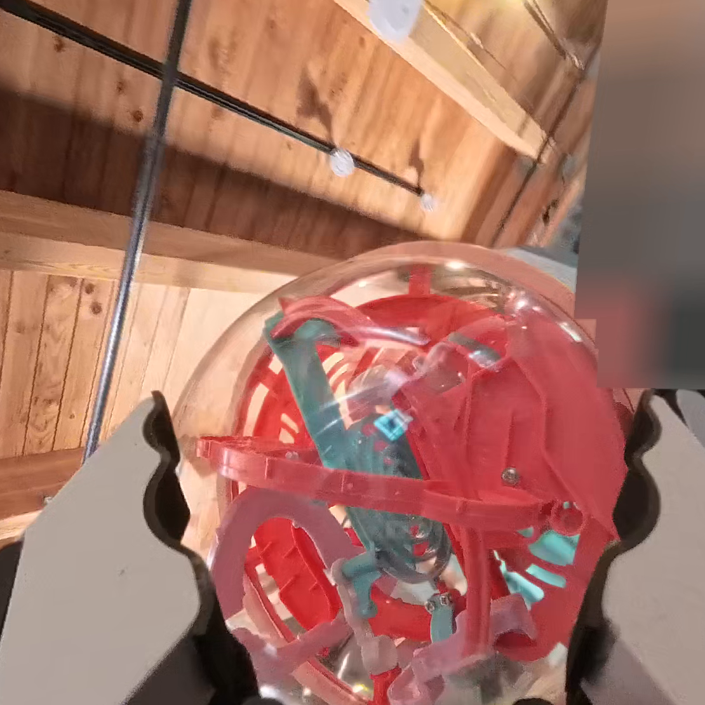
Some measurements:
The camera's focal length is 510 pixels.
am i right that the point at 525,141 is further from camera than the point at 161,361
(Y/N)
Y
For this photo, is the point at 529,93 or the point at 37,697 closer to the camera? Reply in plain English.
Of the two, the point at 529,93 and the point at 37,697, the one nearest the camera is the point at 37,697.
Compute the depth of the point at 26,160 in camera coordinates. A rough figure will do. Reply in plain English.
From where the picture was taken, the point at 26,160 is about 7 ft away.
